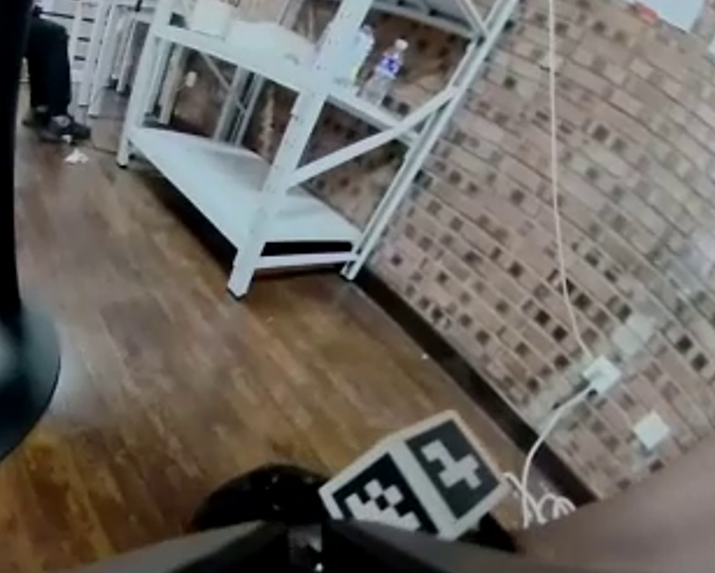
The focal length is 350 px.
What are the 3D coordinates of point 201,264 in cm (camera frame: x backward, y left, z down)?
(-102.4, 47.6, -8.0)

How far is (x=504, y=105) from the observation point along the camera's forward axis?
42.15 inches

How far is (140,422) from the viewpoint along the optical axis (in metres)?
0.518

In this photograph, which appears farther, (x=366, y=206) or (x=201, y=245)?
(x=366, y=206)

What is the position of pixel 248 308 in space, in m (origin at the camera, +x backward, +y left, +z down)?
(-0.952, 0.304, 0.057)

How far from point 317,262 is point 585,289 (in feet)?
2.743

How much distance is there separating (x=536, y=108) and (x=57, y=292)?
139.5 cm

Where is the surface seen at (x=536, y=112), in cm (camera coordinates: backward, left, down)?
(-102.0, -54.5, -52.9)

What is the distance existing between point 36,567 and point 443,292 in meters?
1.257

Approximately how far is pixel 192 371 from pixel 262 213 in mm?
434

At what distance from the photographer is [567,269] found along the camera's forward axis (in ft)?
3.298

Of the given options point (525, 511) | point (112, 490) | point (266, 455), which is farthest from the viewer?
point (525, 511)

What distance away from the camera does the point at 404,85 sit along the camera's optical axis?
124.3cm

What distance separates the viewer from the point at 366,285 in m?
1.390

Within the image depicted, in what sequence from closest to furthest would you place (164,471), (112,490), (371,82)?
(112,490) → (164,471) → (371,82)

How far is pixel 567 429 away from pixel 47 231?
5.467ft

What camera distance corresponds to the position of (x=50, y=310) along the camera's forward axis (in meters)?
0.590

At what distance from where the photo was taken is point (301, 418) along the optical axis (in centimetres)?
72.9

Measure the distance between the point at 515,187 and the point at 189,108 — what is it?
1.985m

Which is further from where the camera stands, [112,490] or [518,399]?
[518,399]

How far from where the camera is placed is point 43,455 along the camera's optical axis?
36.9cm

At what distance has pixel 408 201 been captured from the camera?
4.198 ft

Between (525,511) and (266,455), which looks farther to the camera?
(525,511)
